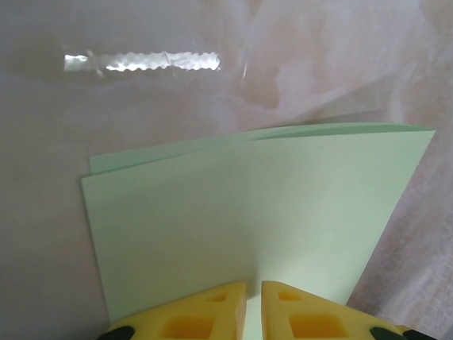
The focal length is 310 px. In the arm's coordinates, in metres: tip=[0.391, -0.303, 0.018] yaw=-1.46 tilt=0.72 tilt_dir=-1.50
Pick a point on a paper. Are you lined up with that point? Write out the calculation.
Paper: pixel (293, 211)
Where the gripper would land if lowered vertically: (246, 290)
Gap right in the image ≈ 0.018 m
Gap up in the image ≈ 0.022 m
Image right, in the arm's axes = (cos(yaw), sin(yaw)) = (cos(-1.46), sin(-1.46)) = (0.111, -0.994)
Image up, in the arm's axes = (-sin(yaw), cos(yaw)) = (0.994, 0.111)
Move = gap right × image right + gap up × image up = 0.018 × (0.111, -0.994) + 0.022 × (0.994, 0.111) = (0.024, -0.015) m
Target = tip + move = (0.391, -0.303) + (0.024, -0.015) = (0.415, -0.318) m
Length of the move = √(0.024² + (-0.015)²) = 0.028 m
Lined up (within 0.02 m)? 0.028 ≥ 0.02, so no
